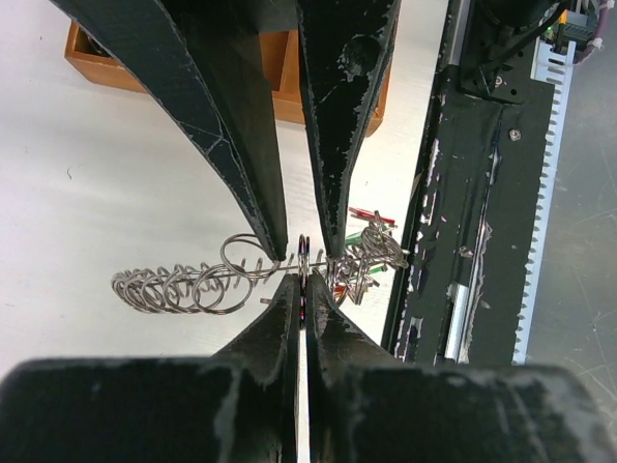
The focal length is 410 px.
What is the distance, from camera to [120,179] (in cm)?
35.8

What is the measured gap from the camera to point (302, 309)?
0.370 ft

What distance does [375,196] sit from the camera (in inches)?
14.99

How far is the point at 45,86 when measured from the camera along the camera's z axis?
0.356 meters

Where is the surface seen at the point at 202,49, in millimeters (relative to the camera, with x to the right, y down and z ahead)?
(-22, -37, 81)

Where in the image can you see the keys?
(372, 239)

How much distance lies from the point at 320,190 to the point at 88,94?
33.8 cm

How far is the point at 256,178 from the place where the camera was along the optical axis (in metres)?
0.112

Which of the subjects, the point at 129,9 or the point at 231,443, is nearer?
the point at 231,443

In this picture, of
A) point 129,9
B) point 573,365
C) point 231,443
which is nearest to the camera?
point 231,443

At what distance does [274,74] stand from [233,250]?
165 millimetres

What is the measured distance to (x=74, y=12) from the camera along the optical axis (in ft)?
0.228

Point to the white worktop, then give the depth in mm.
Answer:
[96,187], 356 mm

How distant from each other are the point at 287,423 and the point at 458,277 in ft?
1.168

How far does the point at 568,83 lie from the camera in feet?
1.322

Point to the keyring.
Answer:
(191, 286)

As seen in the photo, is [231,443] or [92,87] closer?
[231,443]

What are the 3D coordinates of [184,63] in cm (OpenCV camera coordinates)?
(-2.5, -3.4, 8.0)

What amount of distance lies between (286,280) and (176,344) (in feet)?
0.846

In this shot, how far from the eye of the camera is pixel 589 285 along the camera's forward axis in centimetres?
39.2
